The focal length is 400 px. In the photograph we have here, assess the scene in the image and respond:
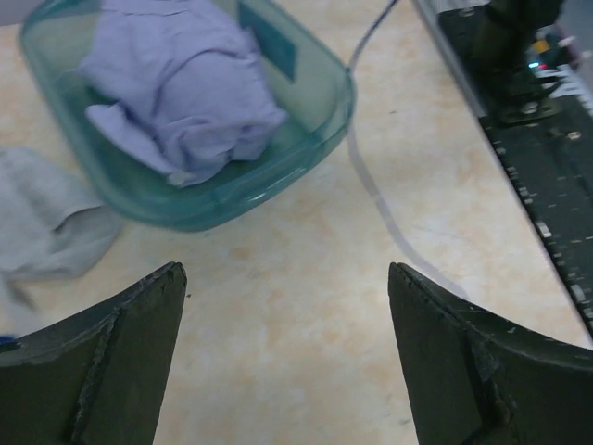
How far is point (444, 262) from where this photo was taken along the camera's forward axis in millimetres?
367

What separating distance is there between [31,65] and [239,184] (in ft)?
0.900

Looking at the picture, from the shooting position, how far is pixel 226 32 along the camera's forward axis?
16.23 inches

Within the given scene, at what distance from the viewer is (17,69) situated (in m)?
0.520

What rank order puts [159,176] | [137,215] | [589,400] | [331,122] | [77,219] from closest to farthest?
[589,400] → [137,215] → [331,122] → [77,219] → [159,176]

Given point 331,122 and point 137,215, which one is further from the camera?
point 331,122

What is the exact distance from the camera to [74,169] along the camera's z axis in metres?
0.433

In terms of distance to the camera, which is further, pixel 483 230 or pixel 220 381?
pixel 483 230

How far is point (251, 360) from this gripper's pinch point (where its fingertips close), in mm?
206

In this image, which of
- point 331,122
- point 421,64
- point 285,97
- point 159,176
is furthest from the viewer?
point 421,64

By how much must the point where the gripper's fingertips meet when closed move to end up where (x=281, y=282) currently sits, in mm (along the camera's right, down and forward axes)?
(-10, 35, 213)

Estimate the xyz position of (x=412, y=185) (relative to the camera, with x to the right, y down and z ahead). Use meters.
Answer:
(0.118, -0.037, 0.410)

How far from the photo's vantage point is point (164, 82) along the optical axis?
386 mm

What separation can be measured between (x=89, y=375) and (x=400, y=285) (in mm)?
95

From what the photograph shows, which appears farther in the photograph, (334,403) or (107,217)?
(107,217)

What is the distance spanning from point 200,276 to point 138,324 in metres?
0.272

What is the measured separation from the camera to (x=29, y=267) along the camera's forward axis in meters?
0.351

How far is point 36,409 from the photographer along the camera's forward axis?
0.061 meters

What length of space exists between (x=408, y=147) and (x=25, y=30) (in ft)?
1.435

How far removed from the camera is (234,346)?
0.336 m

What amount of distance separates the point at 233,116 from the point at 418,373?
0.311 m

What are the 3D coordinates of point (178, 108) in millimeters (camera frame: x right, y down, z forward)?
(-115, -111, 385)

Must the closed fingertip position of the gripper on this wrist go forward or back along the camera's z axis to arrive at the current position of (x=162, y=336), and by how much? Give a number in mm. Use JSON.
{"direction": "back", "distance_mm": 28}

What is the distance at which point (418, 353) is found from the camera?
115 millimetres

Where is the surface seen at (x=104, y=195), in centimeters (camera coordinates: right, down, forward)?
(-15.4, -2.2, 31.4)

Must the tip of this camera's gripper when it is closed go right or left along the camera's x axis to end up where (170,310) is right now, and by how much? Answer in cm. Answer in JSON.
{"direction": "left", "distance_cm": 3.6}

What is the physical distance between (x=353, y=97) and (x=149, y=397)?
30.5cm
